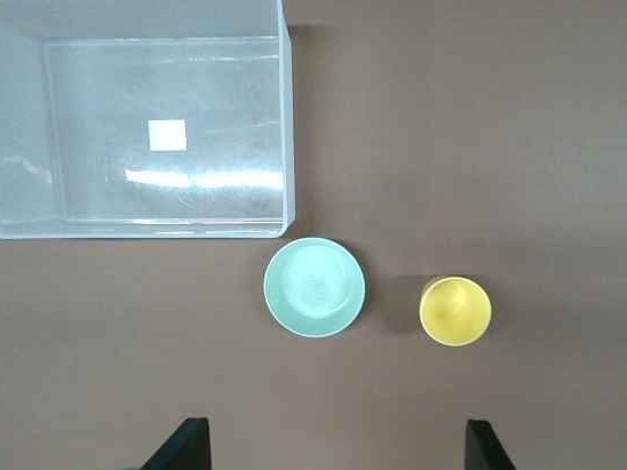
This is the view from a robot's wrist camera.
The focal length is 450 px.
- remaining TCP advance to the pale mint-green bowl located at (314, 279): 401 mm
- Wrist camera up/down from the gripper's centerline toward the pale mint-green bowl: up
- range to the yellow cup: 549 mm
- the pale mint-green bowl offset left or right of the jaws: 55 mm to the left
